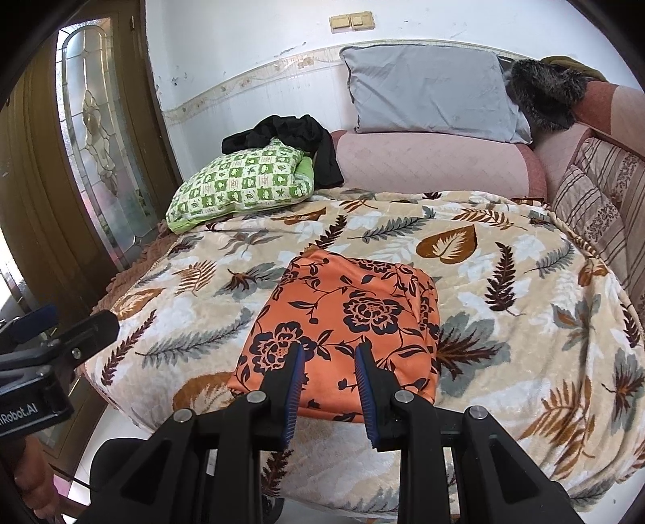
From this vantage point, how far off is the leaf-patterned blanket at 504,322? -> It's about 31cm away.
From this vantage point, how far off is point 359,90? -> It's about 66cm away.
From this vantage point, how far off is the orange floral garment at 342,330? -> It's about 30cm away.
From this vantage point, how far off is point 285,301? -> It's about 33cm away.
